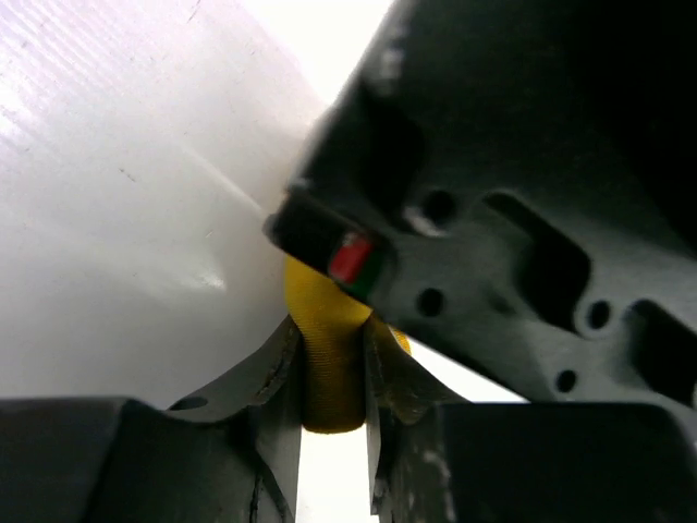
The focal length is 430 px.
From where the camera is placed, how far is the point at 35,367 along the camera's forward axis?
10.3 cm

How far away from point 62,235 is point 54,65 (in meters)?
0.040

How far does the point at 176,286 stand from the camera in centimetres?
12.2

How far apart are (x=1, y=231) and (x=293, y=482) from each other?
0.312 feet

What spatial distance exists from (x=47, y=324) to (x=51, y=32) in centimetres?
6.9

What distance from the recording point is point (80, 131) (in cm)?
10.4

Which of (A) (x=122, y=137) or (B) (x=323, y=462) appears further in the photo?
(B) (x=323, y=462)

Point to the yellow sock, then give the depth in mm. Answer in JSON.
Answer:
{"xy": [327, 369], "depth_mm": 126}

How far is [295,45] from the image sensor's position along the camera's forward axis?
5.38 inches

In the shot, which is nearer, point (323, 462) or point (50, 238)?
point (50, 238)

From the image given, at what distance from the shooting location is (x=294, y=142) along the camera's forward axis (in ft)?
0.459

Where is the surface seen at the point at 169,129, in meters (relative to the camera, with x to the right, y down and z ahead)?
(-0.049, -0.037, 0.116)

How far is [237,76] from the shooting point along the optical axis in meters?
0.126

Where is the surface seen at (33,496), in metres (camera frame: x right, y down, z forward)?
(-0.022, 0.016, 0.030)

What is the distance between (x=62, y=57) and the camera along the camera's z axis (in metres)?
0.100

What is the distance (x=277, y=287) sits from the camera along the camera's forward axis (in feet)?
0.464

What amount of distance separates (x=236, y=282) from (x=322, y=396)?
0.141 ft

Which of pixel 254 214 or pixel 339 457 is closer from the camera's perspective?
pixel 254 214
